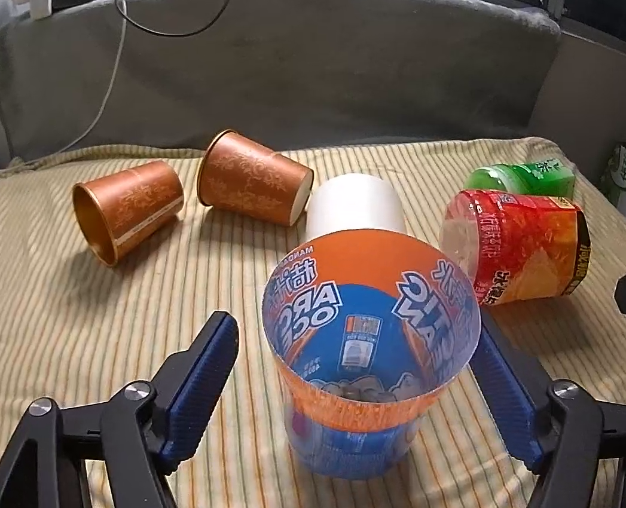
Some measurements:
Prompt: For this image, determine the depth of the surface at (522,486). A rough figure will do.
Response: Close to 16 cm.

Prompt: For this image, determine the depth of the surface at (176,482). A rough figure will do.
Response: Close to 17 cm.

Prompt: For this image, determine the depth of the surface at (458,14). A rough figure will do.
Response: Close to 38 cm.

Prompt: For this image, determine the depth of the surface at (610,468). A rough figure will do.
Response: Close to 15 cm.

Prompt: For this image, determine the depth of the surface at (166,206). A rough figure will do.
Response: Close to 29 cm.

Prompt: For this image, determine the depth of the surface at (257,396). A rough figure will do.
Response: Close to 21 cm.

